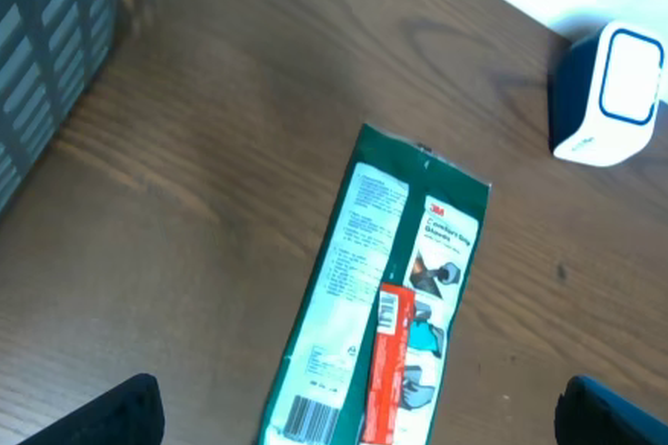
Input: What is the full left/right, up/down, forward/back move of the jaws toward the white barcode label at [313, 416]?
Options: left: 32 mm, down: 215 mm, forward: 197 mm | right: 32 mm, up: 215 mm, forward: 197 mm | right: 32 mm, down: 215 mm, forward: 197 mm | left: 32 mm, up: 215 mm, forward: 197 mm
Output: left: 32 mm, down: 215 mm, forward: 197 mm
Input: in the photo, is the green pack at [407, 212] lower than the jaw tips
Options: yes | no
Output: no
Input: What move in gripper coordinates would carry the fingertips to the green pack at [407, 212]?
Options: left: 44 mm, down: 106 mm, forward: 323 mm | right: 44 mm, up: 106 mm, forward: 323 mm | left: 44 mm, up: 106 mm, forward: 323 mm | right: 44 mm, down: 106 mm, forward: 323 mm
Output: right: 44 mm, down: 106 mm, forward: 323 mm
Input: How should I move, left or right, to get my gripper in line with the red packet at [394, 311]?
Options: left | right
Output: right
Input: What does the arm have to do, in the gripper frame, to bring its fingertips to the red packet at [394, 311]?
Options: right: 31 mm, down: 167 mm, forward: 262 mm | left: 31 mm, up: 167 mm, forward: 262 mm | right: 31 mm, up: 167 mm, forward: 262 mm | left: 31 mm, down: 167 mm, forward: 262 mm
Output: right: 31 mm, down: 167 mm, forward: 262 mm
